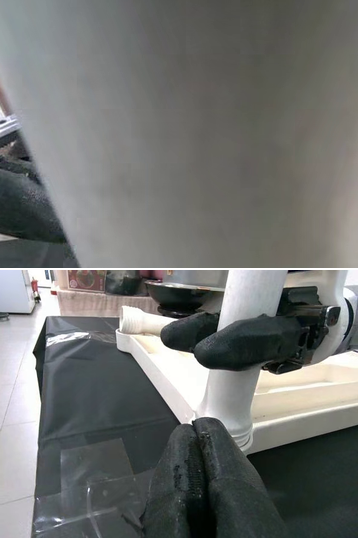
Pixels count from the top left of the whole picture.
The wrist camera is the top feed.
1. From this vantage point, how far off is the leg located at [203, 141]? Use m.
The camera is 0.046 meters from the leg located at [203, 141].
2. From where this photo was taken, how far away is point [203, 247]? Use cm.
Somewhere near 5.4 centimeters.
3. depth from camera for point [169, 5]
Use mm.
It's about 41 millimeters away.
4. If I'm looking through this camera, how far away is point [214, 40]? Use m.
Estimated at 0.041 meters.
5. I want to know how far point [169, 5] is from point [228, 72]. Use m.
0.010 meters
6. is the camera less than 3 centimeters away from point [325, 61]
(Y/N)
N
